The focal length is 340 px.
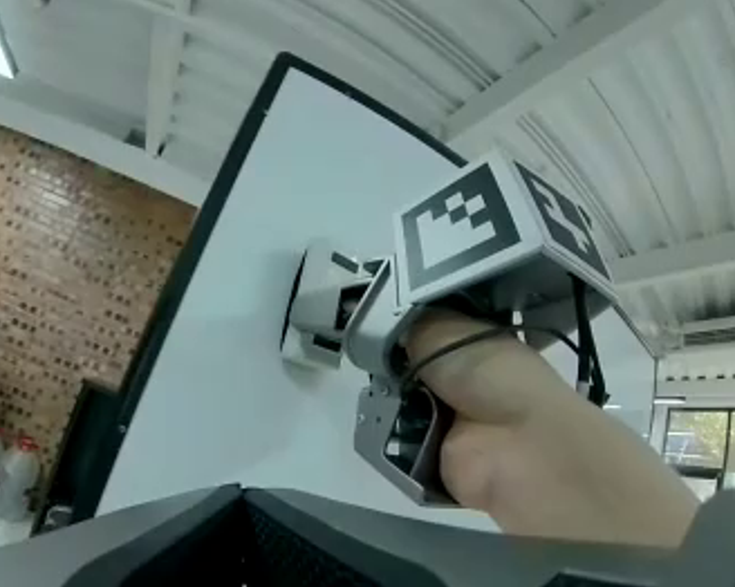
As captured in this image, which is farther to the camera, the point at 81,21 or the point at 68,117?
the point at 68,117

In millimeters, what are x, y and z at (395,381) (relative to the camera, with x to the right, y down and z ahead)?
(15, 43, 170)

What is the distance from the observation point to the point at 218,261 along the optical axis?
29.3 centimetres

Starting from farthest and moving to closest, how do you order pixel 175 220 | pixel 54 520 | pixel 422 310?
pixel 175 220 > pixel 54 520 > pixel 422 310

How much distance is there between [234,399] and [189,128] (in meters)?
2.69

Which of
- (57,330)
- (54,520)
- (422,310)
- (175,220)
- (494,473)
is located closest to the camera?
(494,473)

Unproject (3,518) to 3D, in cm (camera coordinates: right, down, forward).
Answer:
(-203.4, 140.4, 99.8)

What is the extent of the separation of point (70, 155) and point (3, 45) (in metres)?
1.01

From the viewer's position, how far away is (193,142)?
2.39m

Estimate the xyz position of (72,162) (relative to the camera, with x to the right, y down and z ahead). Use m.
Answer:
(-2.120, -1.063, 1.831)

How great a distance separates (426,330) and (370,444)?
6.7cm

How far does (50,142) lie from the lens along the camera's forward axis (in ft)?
5.68

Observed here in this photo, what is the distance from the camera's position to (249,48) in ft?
5.20

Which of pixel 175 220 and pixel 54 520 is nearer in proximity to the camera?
pixel 54 520

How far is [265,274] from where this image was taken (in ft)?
1.04

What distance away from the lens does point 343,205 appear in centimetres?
38.9

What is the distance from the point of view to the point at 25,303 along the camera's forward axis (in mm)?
1497

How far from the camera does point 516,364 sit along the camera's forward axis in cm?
14.0

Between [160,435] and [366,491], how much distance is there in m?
0.23

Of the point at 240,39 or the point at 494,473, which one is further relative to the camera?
the point at 240,39

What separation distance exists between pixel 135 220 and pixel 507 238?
2.64 meters

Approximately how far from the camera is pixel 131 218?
6.739 ft

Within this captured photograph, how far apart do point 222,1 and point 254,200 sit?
1797 millimetres
